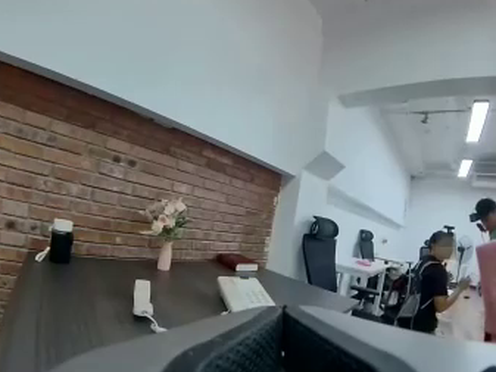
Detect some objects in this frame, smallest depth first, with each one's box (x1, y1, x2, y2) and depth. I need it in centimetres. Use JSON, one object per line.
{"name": "white power strip", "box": [132, 279, 166, 332], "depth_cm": 48.2}
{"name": "white keyboard", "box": [218, 276, 275, 312], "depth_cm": 69.9}
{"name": "flower vase", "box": [157, 240, 174, 272], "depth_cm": 90.3}
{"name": "black office chair", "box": [302, 216, 339, 293], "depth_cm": 161.6}
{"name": "black office chair", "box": [358, 229, 375, 262], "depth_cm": 314.2}

